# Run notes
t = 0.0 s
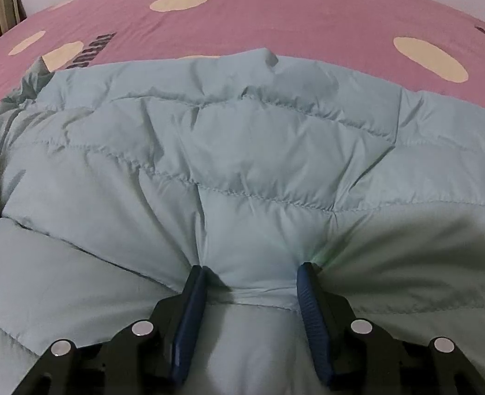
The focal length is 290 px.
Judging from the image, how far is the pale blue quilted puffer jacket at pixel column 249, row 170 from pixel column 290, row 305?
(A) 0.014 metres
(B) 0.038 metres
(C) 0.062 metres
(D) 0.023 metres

C

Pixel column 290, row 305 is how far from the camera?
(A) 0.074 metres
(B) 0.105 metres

B

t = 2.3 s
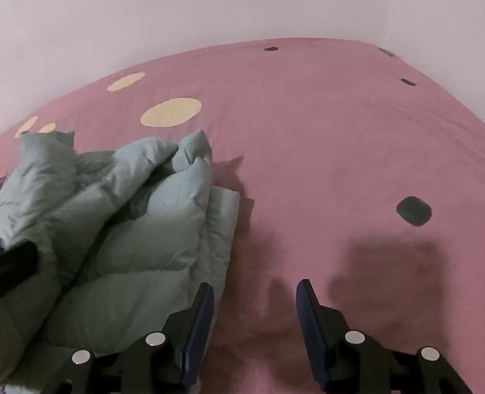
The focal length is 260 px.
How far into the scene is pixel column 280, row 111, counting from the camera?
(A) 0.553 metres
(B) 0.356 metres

B

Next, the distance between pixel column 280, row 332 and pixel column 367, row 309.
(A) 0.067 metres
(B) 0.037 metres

A

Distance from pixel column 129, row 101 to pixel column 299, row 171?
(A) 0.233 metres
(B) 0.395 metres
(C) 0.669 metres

B

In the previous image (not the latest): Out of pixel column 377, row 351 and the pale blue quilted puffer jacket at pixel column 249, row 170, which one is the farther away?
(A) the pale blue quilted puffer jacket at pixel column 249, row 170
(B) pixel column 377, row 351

A

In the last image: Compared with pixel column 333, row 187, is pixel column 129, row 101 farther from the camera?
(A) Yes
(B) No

A

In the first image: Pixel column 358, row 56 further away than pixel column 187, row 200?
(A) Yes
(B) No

A

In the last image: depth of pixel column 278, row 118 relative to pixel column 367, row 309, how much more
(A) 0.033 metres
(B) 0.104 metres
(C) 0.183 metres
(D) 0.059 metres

C

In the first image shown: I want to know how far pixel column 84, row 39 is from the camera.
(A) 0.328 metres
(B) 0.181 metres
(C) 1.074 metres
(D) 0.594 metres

A

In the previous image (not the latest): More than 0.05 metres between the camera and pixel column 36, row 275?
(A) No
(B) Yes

B

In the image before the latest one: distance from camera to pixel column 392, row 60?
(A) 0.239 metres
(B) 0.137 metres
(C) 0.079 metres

A

